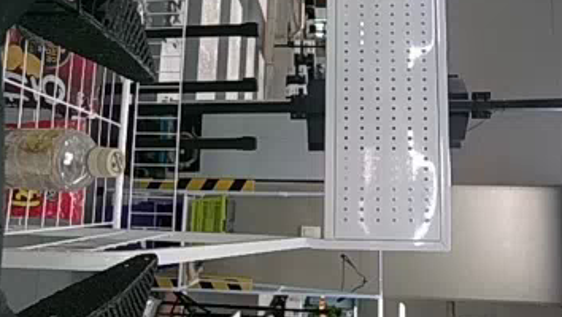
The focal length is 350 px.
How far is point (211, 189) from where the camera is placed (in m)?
2.225

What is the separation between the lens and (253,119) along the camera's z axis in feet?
7.682

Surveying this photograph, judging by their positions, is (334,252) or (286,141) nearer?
(334,252)

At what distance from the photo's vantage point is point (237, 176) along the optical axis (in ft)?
7.487

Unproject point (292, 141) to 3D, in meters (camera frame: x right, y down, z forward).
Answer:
(0.080, -0.109, 2.271)

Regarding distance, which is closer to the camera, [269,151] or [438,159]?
[438,159]

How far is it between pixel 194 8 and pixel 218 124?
1.458 meters

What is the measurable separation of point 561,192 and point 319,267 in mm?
1498

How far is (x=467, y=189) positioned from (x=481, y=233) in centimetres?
27.3

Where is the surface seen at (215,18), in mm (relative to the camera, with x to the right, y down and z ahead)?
(-704, -1508, 3751)

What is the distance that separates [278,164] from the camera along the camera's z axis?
225.7 cm

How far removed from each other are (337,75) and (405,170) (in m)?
0.186

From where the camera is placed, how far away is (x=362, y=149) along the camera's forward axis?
0.537 m

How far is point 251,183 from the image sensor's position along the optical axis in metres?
2.197

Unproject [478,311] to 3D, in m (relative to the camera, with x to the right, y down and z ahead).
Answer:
(1.567, 1.216, 2.632)

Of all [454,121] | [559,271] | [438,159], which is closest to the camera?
[438,159]

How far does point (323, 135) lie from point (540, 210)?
57.46 inches

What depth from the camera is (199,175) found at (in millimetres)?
2326

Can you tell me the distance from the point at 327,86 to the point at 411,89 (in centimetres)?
13.3

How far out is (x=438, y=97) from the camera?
536 mm

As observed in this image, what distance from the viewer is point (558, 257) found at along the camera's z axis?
6.228 ft

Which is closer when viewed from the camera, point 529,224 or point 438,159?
point 438,159

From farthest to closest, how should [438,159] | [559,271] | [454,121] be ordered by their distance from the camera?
[559,271]
[454,121]
[438,159]
